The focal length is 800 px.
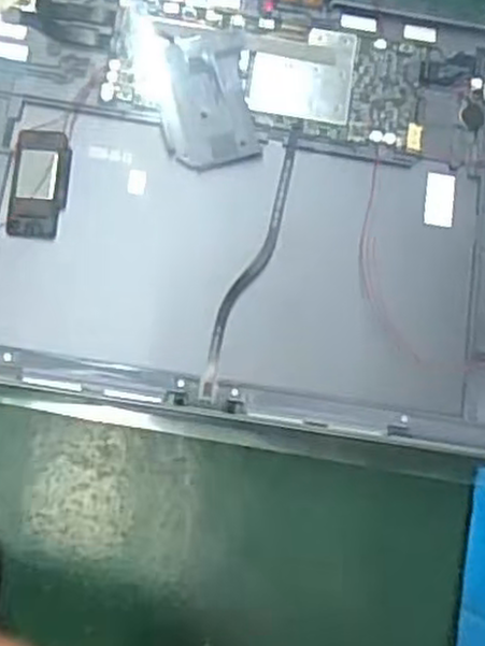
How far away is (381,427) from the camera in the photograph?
292 millimetres

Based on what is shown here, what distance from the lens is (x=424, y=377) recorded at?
29.9 centimetres

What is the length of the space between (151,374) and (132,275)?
0.122ft

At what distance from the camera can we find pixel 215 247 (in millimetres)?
300

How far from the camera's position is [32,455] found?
0.31 m

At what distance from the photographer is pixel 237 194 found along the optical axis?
0.988ft

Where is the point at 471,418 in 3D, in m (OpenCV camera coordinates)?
(0.082, 0.033, 0.297)

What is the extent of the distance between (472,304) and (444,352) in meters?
0.02

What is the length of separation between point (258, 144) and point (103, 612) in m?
0.18

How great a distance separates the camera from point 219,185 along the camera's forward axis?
30.0 centimetres

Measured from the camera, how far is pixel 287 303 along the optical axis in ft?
0.99

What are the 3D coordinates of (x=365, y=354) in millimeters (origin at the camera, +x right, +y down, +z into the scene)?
(45, 10, 301)

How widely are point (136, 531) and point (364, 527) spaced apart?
0.08m

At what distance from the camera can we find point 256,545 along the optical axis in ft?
1.02

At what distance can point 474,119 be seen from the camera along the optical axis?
12.10 inches

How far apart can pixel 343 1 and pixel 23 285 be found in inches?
6.54

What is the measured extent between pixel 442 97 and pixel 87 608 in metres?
0.23

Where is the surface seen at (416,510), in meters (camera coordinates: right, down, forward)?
(0.063, 0.065, 0.303)
